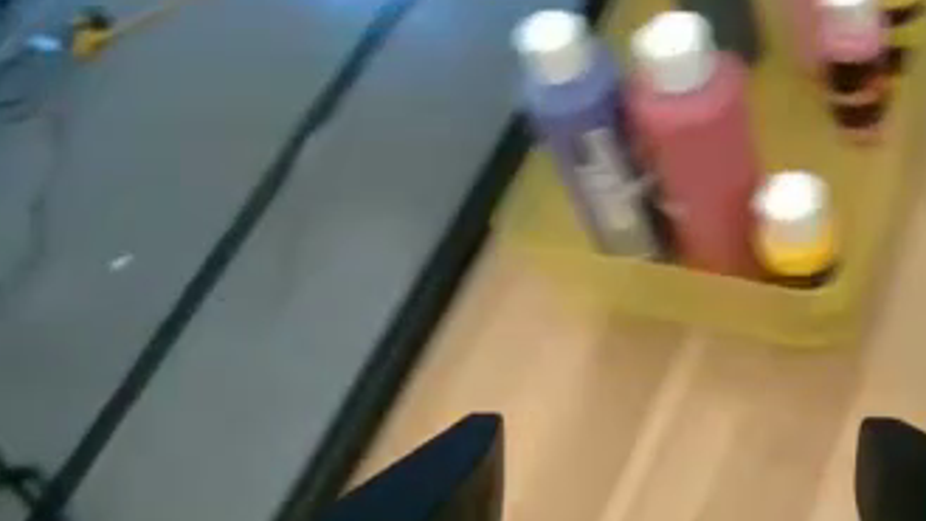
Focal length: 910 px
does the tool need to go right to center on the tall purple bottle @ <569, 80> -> no
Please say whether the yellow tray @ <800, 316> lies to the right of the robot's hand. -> yes
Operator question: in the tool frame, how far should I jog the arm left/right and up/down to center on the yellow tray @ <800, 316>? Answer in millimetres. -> 85 millimeters to the right / 99 millimeters down
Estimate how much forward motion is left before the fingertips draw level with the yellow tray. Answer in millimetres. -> about 301 millimeters
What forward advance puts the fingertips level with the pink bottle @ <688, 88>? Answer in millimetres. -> about 288 millimeters
